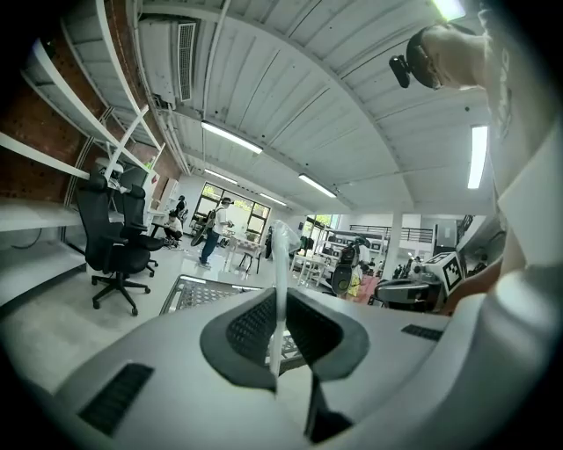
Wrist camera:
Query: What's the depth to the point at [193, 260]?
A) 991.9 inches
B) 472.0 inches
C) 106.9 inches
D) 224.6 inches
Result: C
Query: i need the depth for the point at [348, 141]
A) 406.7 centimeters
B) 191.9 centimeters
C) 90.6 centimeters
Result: B
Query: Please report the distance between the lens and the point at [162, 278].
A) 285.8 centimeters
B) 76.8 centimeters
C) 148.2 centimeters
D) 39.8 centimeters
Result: C
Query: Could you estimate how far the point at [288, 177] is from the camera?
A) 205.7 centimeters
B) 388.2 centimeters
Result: B
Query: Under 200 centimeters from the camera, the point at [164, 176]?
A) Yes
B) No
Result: B
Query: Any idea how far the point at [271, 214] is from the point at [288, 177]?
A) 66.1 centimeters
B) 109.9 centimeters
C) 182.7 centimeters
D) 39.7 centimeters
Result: C
